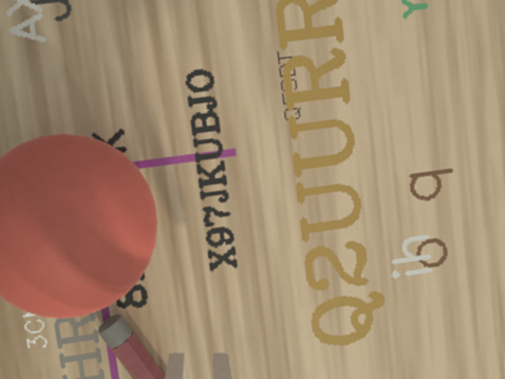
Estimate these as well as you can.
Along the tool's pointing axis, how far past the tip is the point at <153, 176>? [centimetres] 5.2cm
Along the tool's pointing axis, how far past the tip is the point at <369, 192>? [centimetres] 5.5cm
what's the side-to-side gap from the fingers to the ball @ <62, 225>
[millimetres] left: 36mm
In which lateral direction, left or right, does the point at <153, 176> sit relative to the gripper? left
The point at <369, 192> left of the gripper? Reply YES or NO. NO
